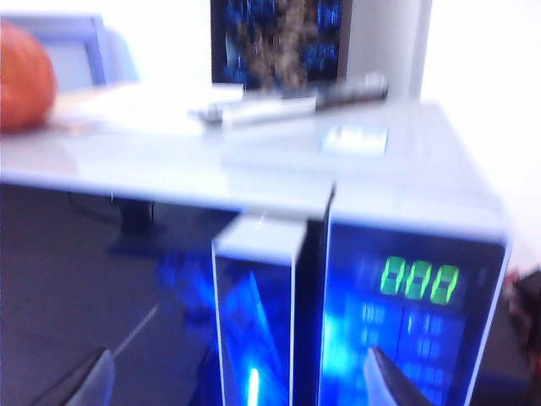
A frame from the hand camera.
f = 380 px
How much reach is still needed along the approach axis to get level with the green display @ (395, 266)? [centimetres] roughly 7.7 centimetres
Looking down from my wrist, is the green display @ (395, 266) off to my left? Yes or no? no
